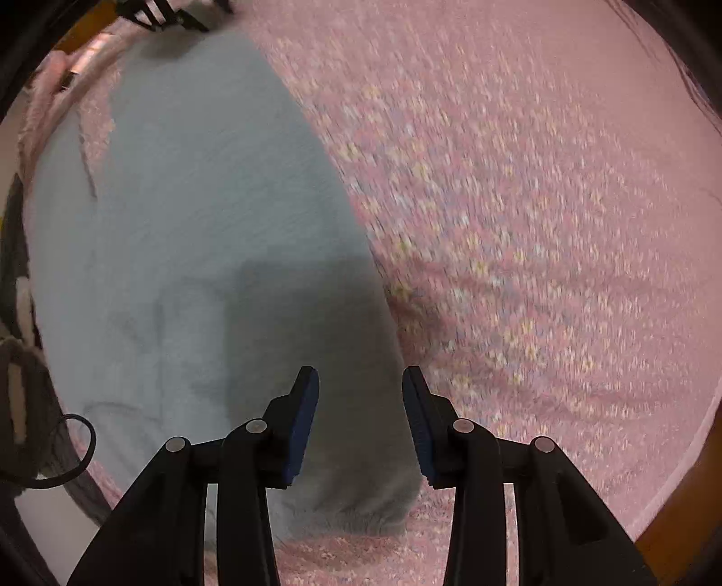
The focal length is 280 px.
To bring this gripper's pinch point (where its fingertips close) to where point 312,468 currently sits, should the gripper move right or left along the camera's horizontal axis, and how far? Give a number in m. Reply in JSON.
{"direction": "left", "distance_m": 0.032}

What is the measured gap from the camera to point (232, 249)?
15.5 centimetres

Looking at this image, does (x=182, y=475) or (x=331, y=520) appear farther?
(x=331, y=520)

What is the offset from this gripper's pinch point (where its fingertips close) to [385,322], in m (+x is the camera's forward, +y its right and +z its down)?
(0.025, 0.012, -0.026)

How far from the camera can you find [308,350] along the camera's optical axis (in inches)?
6.00

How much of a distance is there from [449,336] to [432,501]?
12.2 cm

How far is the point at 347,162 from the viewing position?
156 millimetres

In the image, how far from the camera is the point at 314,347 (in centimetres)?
15.3

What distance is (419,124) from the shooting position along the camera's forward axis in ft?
0.512

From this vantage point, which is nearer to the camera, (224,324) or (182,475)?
(182,475)

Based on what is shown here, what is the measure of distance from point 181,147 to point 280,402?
0.199 metres

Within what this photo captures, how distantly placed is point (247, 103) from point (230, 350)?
7.07 inches

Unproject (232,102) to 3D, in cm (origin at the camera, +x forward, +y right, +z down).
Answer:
(15.7, -10.0, -15.5)

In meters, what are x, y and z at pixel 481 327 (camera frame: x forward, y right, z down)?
(0.155, 0.071, 0.015)

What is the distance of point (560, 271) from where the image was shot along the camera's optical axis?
15.4cm

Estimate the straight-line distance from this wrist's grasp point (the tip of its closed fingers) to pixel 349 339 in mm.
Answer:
30

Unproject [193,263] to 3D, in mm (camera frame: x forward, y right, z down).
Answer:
(156, -109, -25)

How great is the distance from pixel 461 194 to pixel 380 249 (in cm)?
6.3

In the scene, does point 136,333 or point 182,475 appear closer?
point 182,475

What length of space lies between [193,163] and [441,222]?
176 mm

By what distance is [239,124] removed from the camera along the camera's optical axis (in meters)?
0.156

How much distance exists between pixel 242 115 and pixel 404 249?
6.10 inches

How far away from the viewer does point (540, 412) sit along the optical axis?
15.4 cm

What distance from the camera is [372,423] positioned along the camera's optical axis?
15.2 cm

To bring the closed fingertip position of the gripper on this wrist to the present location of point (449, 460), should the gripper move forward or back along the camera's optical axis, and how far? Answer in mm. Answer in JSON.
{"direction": "back", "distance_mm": 61}
